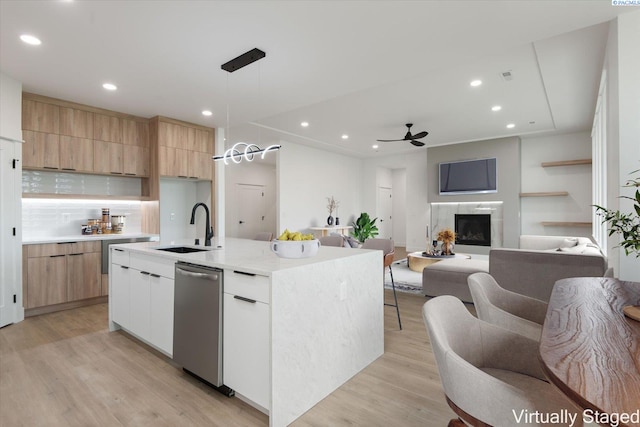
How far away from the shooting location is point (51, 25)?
106 inches

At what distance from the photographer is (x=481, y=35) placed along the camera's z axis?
2.88 meters

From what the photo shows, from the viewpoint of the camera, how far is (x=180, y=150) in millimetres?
5359

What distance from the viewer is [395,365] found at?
2512 millimetres

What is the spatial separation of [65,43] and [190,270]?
256cm

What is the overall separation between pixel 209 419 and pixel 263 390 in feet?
1.29

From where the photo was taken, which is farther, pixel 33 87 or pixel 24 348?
pixel 33 87

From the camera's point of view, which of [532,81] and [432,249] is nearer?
[532,81]

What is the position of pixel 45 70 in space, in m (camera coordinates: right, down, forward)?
(-3.00, -1.56, 3.49)

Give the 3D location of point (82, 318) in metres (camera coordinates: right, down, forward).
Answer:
(-2.82, 1.25, 3.79)

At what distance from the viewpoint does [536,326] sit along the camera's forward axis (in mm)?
1555

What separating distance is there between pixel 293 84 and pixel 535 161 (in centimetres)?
635

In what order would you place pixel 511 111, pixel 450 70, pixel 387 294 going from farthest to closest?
pixel 511 111 → pixel 387 294 → pixel 450 70

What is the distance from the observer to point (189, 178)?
5.54 metres

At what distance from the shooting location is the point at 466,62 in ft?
11.3

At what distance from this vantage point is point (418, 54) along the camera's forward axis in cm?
322

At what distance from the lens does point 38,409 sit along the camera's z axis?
2.00 m

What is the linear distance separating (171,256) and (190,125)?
375cm

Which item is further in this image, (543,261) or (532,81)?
(532,81)

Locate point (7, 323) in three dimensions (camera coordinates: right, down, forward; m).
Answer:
(-3.50, 1.23, 3.57)

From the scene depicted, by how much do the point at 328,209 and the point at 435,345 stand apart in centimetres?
785

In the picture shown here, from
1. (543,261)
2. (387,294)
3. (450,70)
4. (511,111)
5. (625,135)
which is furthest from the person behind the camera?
(511,111)

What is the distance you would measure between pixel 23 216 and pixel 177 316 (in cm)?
362
